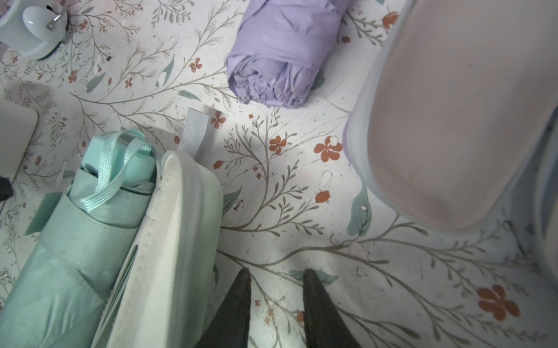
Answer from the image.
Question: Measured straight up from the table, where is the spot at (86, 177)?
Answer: 1.7 inches

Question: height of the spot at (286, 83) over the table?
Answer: 1.2 inches

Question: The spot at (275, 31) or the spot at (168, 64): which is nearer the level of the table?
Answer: the spot at (168, 64)

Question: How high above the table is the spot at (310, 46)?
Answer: 1.4 inches

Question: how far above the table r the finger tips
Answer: 1.1 inches

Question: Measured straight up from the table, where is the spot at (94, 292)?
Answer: 1.2 inches

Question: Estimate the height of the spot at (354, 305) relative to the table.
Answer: 0.0 inches

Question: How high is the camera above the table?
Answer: 5.1 inches

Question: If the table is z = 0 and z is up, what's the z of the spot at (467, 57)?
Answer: 0.8 inches

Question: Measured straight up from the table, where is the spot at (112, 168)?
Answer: 1.7 inches

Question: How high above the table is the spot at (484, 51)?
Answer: 0.7 inches

